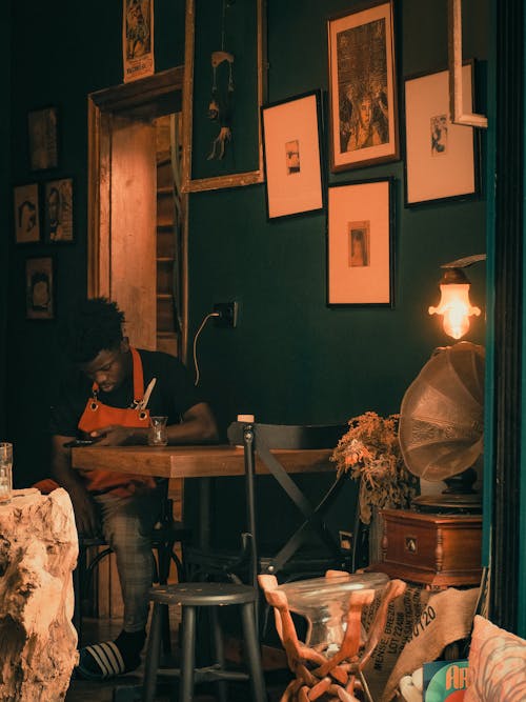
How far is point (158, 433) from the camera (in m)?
5.383
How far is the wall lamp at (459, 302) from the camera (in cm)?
448.4
